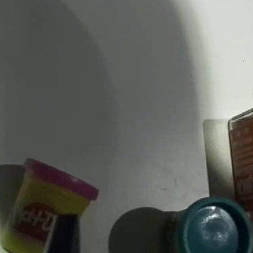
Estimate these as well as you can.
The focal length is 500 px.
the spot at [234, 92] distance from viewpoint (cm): 40
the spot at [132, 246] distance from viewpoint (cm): 35
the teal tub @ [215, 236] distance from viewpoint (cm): 31
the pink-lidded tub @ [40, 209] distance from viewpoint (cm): 29
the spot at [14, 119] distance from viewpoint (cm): 34
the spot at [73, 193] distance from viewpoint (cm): 30
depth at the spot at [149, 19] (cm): 38
